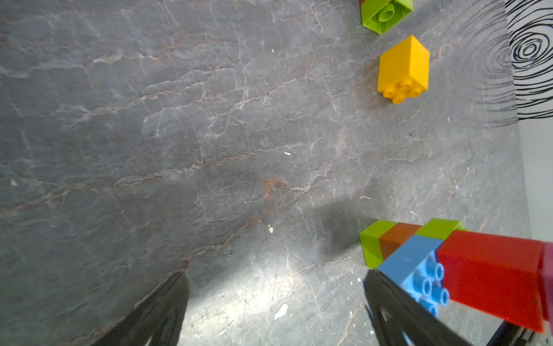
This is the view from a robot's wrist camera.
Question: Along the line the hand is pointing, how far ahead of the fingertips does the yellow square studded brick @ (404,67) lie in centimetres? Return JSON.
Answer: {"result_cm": 13.8}

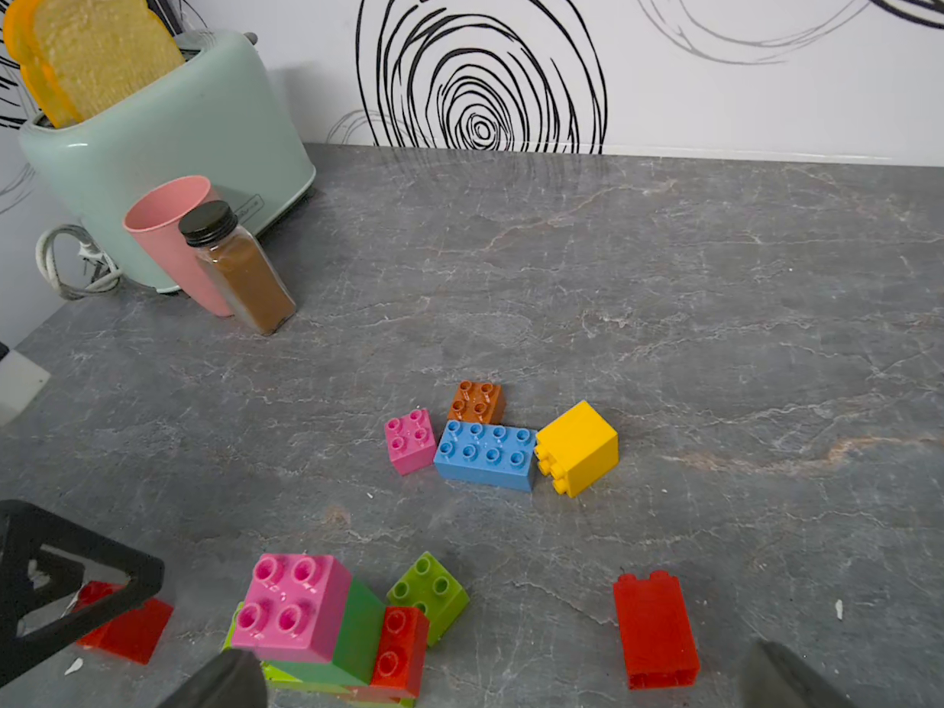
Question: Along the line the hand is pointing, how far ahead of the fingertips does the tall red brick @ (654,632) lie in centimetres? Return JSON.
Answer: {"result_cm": 10.0}

